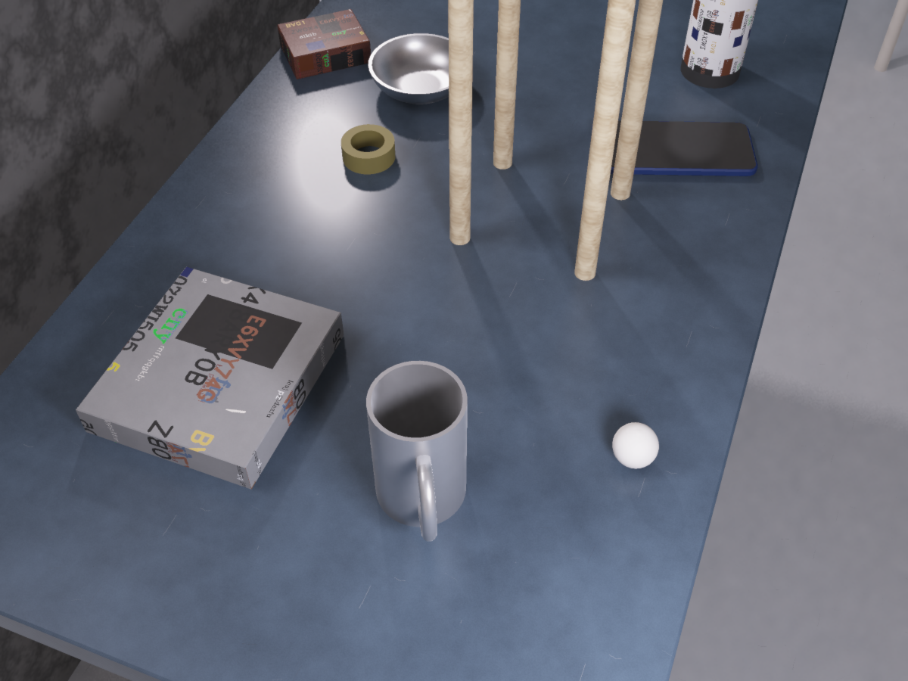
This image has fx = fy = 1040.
Say the depth of the phone at (693, 149).
0.98 m
Can you tell how far the ball at (635, 445) is from the camera?
0.74 m
distance camera point (393, 390)
0.70 m
What's the range from the camera to the box at (324, 44)?
1.06 m
What is the distance between the camera and point (311, 1)?
1.59 m
please estimate depth for point (209, 424)
0.75 m
Which of these is closer to the viewer: point (407, 41) or point (768, 321)?
point (407, 41)
